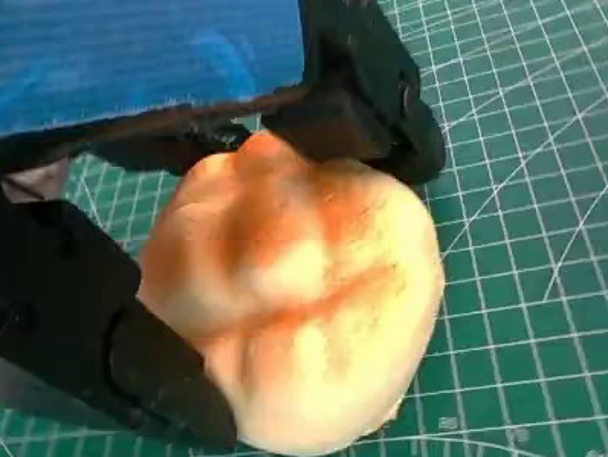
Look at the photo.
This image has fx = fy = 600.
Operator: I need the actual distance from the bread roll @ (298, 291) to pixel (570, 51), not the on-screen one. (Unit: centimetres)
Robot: Straight line: 13.4 centimetres.
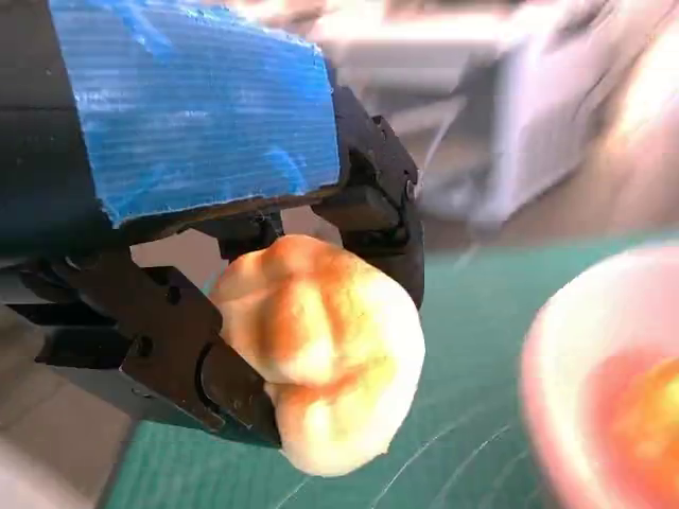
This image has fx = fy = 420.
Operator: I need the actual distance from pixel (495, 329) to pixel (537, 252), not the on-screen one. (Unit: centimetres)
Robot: Straight line: 10.3 centimetres.
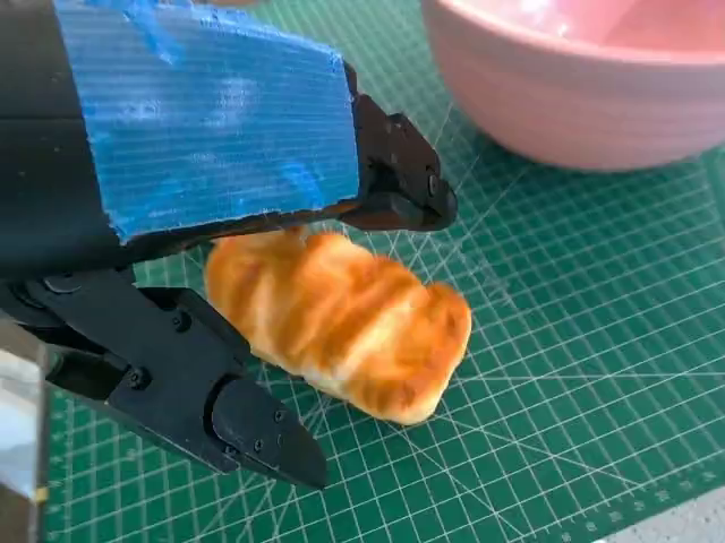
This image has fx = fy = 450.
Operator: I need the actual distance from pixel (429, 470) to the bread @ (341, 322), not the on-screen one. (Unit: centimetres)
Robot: Straight line: 6.6 centimetres.
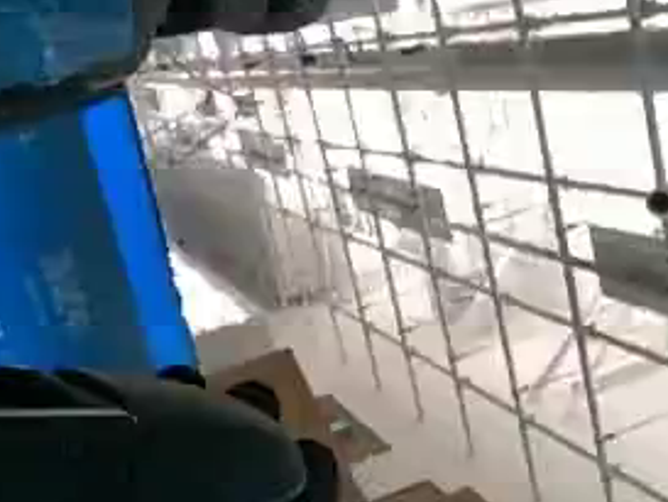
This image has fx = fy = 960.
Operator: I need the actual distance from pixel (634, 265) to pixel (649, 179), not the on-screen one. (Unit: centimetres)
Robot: Straight line: 36.7 centimetres.
